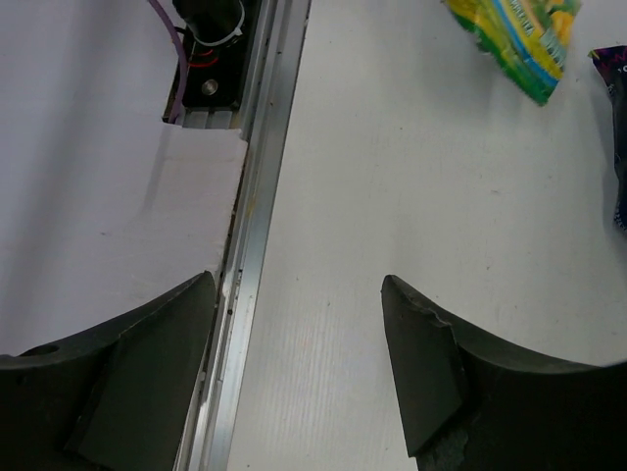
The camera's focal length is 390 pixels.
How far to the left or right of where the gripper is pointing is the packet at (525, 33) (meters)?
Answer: right: 0.153
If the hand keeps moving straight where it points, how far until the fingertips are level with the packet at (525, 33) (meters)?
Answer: 0.199
